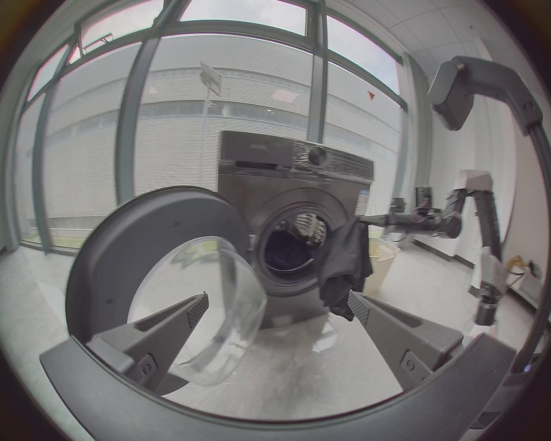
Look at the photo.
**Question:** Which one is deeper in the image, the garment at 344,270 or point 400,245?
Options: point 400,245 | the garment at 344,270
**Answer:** point 400,245

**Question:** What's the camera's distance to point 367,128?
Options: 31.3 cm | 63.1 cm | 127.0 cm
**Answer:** 127.0 cm

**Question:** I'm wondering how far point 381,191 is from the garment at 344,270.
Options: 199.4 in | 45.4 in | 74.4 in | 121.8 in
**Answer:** 74.4 in

